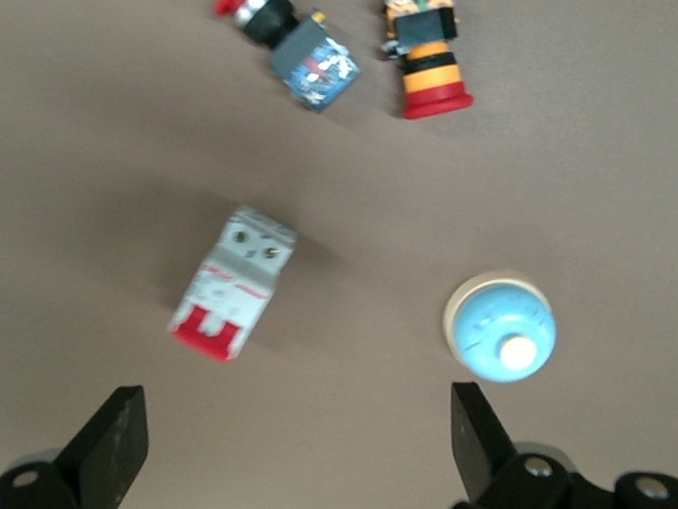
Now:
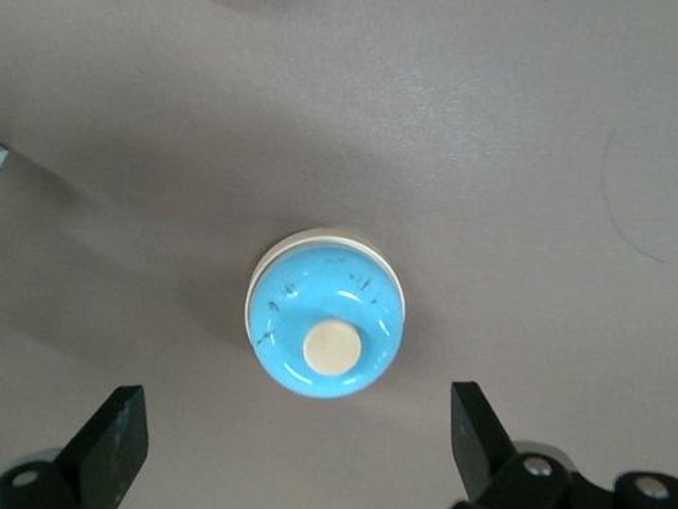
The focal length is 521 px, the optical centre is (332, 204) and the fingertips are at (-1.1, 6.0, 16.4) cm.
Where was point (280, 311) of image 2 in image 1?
[482, 331]
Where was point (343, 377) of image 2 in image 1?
[523, 368]
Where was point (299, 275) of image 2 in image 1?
[492, 308]
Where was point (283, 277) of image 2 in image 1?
[481, 309]
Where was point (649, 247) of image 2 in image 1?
out of view
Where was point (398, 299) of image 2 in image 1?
[551, 316]
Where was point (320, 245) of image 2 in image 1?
[499, 286]
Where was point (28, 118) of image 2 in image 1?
[308, 210]
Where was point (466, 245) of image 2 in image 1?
[591, 279]
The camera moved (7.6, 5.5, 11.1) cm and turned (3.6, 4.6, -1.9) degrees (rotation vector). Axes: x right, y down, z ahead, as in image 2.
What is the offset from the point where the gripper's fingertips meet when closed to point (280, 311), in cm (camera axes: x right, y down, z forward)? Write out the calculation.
Same point in image 1: (482, 331)
Lens distortion: small
With the camera's turn undone = (482, 331) rotated by (-3.6, -4.6, 1.9) degrees = (435, 368)
Disparity in x = 435 − 280 = 155 px
Pixels from centre = 435 − 332 = 103 px
Depth = (focal length × move right − pixels from centre × move ahead) ÷ disparity = (521 × 7.6 − 103 × 11.1) ÷ 155 = (3959.6 − 1143.3) ÷ 155 = 2816.3 ÷ 155 = 18.2 cm
Right of the camera = (x − centre x) × depth ÷ focal length = (280 − 332) × 18.2 ÷ 521 = -1.8 cm
Down from the camera = (y − centre y) × depth ÷ focal length = (311 − 204) × 18.2 ÷ 521 = 3.7 cm
Offset = (right, down, depth) − fingertips = (-1.8, 3.7, 18.2) − (-1.1, 6.0, 16.4) = (-0.7, -2.3, 1.8) cm
Is that point where the fingertips would close? no
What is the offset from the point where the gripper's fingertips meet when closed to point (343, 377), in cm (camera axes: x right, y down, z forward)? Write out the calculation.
Same point in image 1: (523, 368)
Lens distortion: small
With the camera's turn undone = (523, 368) rotated by (-3.6, -4.6, 1.9) degrees = (474, 406)
Disparity in x = 474 − 343 = 131 px
Pixels from centre = 474 − 332 = 142 px
Depth = (focal length × move right − pixels from centre × move ahead) ÷ disparity = (521 × 7.6 − 142 × 11.1) ÷ 131 = (3959.6 − 1576.2) ÷ 131 = 2383.4 ÷ 131 = 18.2 cm
Right of the camera = (x − centre x) × depth ÷ focal length = (343 − 332) × 18.2 ÷ 521 = 0.4 cm
Down from the camera = (y − centre y) × depth ÷ focal length = (377 − 204) × 18.2 ÷ 521 = 6.0 cm
Offset = (right, down, depth) − fingertips = (0.4, 6.0, 18.2) − (-1.1, 6.0, 16.4) = (1.5, 0.0, 1.8) cm
Is that point where the fingertips would close? no
